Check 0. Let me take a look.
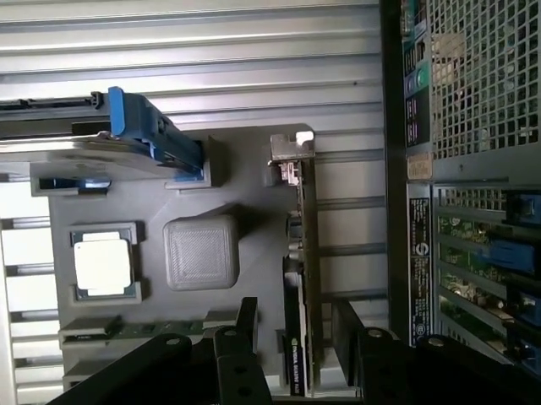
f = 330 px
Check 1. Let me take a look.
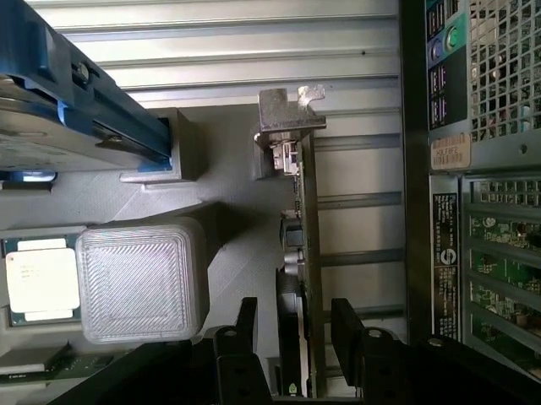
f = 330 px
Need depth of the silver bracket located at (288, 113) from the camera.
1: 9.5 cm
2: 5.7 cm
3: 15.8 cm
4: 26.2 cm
1
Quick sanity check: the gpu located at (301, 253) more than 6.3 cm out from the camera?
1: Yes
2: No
1
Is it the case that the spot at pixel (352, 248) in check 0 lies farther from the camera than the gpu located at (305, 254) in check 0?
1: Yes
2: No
1
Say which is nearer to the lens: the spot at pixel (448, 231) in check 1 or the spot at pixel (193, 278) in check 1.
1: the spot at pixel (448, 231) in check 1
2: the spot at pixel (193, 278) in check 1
2
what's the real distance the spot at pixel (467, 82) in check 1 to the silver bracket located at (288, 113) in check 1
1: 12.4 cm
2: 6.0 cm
1
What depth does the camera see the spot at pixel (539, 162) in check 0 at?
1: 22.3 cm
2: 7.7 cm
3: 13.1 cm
3
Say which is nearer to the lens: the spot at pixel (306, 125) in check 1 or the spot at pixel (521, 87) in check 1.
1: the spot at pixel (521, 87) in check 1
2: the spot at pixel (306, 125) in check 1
2
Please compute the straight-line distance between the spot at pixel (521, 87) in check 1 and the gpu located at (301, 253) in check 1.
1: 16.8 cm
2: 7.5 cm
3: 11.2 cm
3
